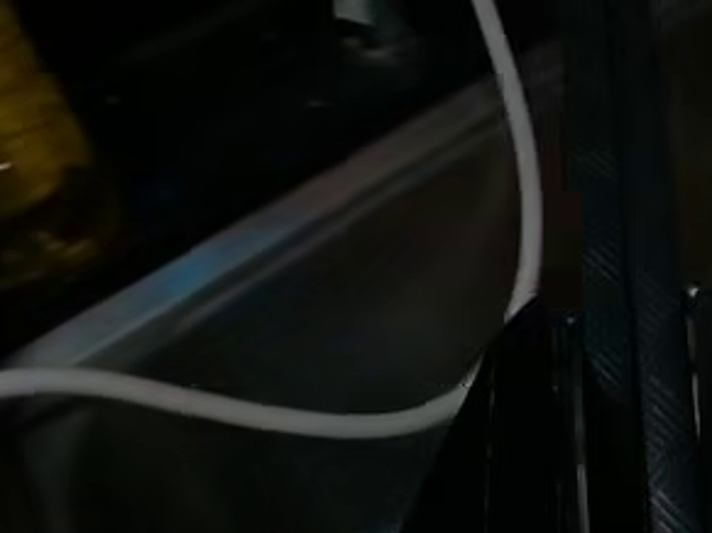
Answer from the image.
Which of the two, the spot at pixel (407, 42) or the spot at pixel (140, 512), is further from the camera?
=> spot at pixel (407, 42)
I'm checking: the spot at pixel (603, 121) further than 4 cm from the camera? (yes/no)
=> Yes
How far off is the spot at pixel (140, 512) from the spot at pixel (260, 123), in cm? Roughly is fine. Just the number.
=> 21
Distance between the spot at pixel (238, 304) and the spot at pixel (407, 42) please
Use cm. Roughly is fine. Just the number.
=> 17
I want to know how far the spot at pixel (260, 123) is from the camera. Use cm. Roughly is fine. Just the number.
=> 54
